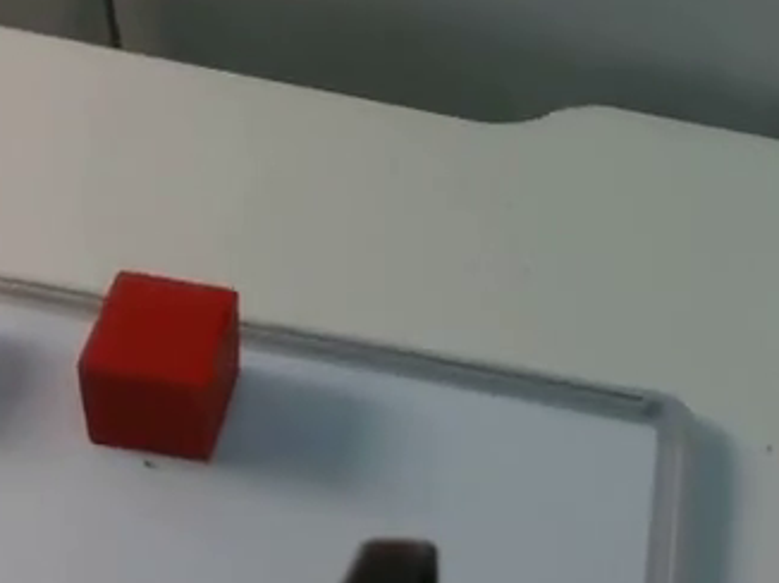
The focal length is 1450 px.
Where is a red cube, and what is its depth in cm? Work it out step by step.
Location: (161, 347)
Edges: (143, 449), (174, 280)
Size in pixels = √((174 − 143)² + (449 − 280)²) = 172 px
Real size ≈ 6.8 cm
Distance = focal length × real size / size in pixels = 1450 × 6.8 / 172 = 57.3 cm
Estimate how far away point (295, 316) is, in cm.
63.8
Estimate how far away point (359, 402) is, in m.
0.605
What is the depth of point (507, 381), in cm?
61.8
